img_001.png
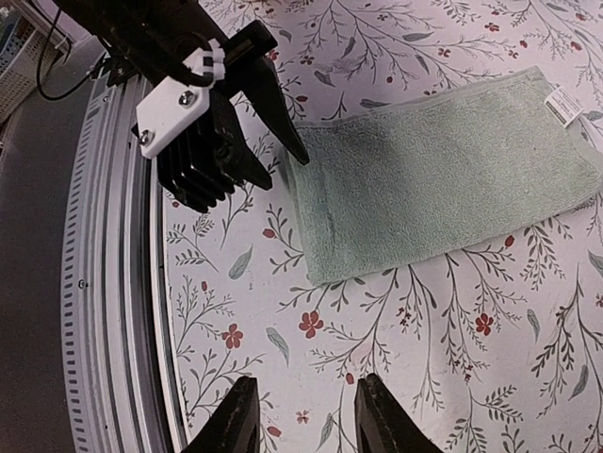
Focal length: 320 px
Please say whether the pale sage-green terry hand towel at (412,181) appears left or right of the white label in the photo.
left
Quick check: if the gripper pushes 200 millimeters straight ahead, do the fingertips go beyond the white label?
yes
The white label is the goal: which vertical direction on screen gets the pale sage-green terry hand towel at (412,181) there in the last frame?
up
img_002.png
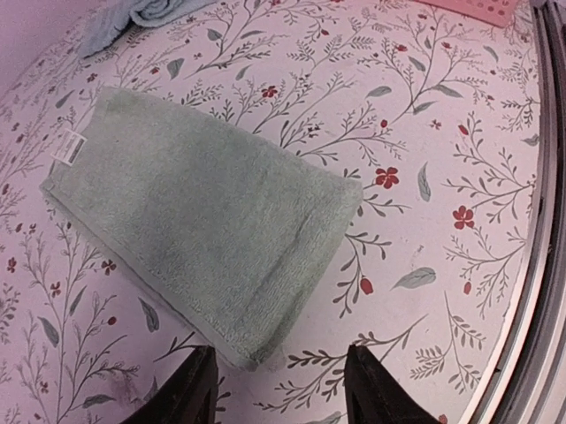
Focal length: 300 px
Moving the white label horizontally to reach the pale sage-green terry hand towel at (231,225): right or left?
right
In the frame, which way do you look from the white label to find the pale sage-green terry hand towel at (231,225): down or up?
down
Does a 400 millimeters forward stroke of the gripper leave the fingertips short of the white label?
no
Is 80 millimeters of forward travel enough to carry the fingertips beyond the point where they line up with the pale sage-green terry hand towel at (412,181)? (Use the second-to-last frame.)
no
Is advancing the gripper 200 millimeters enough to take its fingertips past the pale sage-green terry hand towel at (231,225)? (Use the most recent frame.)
yes
